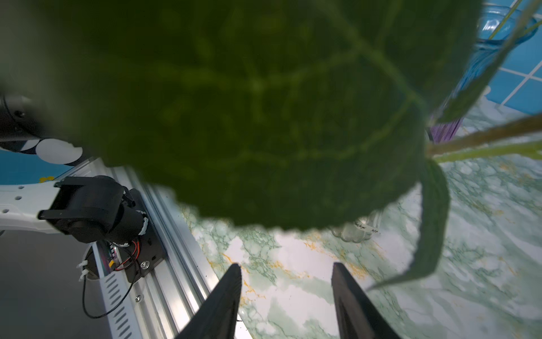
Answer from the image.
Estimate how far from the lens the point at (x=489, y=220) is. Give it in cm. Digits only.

33.7

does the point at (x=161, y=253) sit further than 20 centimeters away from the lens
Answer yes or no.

yes

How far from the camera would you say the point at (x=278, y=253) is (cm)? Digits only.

34.4

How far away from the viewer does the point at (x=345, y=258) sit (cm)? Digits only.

33.0

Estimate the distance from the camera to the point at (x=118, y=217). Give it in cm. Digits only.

35.6

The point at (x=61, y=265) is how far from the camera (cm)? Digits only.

38.9

